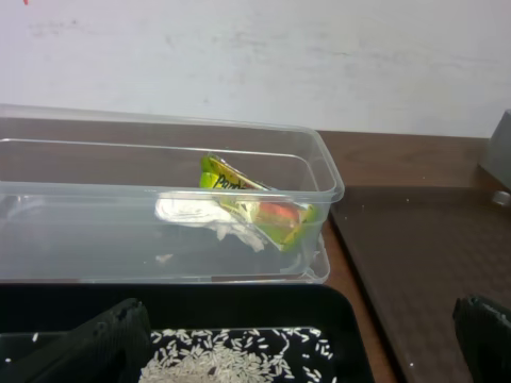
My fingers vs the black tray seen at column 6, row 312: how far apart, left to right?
From here, 0.199 m left.
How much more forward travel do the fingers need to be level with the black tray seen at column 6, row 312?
0.102 m forward.
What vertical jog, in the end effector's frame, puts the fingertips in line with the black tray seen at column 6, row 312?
Go 0.104 m down.
